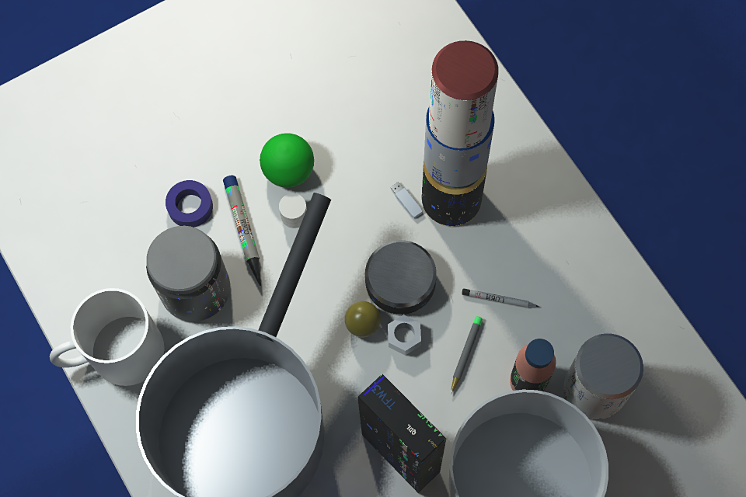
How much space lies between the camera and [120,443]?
1472mm

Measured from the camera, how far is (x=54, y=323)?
152.4cm

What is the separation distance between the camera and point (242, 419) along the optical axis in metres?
1.476

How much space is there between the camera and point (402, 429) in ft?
4.196

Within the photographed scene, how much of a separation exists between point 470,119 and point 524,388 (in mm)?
339

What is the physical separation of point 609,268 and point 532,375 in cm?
21.6

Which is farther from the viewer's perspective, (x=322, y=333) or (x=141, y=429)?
(x=322, y=333)

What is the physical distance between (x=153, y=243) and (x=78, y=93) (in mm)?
303

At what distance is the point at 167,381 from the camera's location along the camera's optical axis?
1.441 meters

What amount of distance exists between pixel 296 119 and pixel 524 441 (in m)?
0.497

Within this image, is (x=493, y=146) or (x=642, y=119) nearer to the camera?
(x=493, y=146)

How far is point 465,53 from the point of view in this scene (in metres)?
1.255

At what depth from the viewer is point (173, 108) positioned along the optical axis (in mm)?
1620

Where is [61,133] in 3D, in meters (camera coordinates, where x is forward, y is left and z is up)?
(1.610, 0.396, 0.145)

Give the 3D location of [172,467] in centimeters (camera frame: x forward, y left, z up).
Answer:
(145.7, 23.0, -25.2)

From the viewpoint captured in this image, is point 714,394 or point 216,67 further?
point 216,67

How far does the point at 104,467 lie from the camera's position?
2.352 meters

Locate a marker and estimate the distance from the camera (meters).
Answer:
(242, 224), 1.546 meters

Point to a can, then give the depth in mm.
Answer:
[603,375], 1378 mm
